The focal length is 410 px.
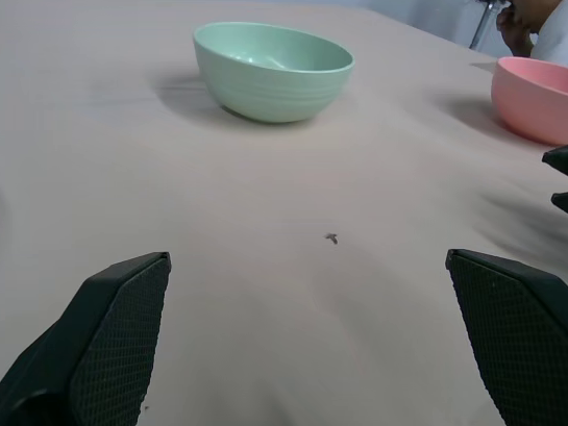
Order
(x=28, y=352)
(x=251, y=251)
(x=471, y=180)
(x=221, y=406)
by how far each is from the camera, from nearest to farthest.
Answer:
(x=28, y=352) → (x=221, y=406) → (x=251, y=251) → (x=471, y=180)

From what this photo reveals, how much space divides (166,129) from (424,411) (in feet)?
0.851

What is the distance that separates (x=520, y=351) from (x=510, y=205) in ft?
0.851

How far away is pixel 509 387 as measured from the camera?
77mm

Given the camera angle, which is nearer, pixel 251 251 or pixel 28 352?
pixel 28 352

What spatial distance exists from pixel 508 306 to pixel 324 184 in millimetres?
211

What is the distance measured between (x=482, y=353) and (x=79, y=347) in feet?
0.259

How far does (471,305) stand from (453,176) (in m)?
0.256

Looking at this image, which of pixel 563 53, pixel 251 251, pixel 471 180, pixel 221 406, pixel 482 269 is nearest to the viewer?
pixel 482 269

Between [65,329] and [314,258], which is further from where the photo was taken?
[314,258]

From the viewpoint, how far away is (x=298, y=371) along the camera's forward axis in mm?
161

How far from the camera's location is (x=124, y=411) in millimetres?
70

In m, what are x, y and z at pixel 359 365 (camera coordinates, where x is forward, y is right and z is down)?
(0.168, 0.031, 0.063)

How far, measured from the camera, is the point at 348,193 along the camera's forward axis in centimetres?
28.1

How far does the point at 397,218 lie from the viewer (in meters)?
0.265

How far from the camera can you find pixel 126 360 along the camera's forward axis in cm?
7.2

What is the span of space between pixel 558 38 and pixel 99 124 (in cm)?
86.4

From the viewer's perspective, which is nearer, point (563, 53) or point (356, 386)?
point (356, 386)

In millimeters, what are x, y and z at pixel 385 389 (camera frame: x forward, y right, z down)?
(160, 40, 70)

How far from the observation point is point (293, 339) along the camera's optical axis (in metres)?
0.174

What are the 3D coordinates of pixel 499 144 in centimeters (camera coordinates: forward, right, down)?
(40.1, 20.7, -6.6)

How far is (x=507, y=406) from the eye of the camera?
0.078 metres

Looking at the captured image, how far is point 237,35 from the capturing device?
0.380 m
